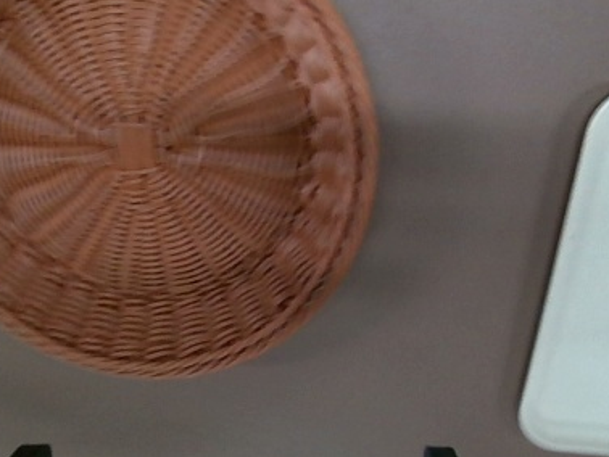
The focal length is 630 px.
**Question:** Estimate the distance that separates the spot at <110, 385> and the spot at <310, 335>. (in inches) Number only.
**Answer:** 6.4

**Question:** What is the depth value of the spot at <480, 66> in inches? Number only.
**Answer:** 15.2

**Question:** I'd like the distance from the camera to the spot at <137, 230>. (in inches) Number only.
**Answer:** 16.5

